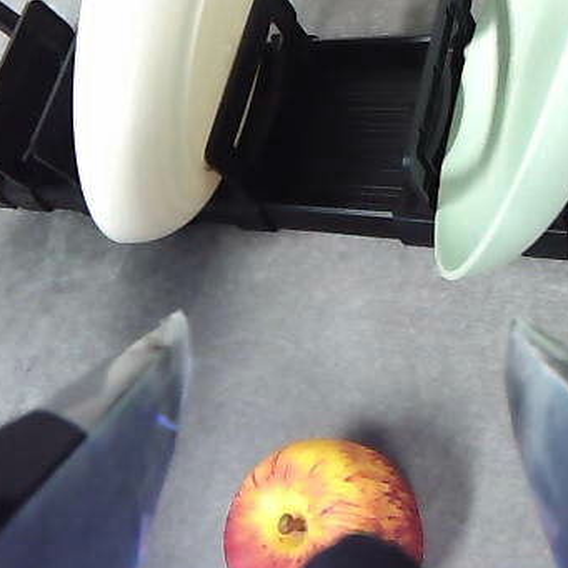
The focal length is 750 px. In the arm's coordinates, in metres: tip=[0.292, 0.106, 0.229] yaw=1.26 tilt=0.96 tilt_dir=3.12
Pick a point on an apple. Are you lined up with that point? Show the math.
Apple: at (322, 490)
Spot straight below the gripper: (551, 534)
Error right in the picture: about -0.071 m
Error up in the picture: about 0.010 m
Picture right, in the arm's axes = (cos(yaw), sin(yaw)) = (cos(1.26), sin(1.26)) = (0.306, 0.952)
Picture up, in the arm's axes = (-sin(yaw), cos(yaw)) = (-0.952, 0.306)
Move = error right * picture right + error up * picture up = -0.071 * (0.306, 0.952) + 0.010 * (-0.952, 0.306) = (-0.031, -0.065) m
New position = tip + move = (0.292, 0.106) + (-0.031, -0.065) = (0.261, 0.041) m
Distance to move = sqrt((-0.031)^2 + (-0.065)^2) = 0.072 m
Lined up (within 0.02 m)? 0.072 >= 0.02, so no
